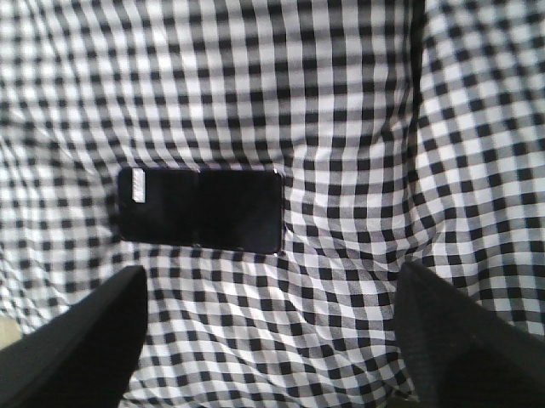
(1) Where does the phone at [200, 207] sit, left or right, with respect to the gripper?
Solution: left
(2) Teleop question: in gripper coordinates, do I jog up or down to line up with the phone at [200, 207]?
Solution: down
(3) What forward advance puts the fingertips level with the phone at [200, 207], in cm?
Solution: 26
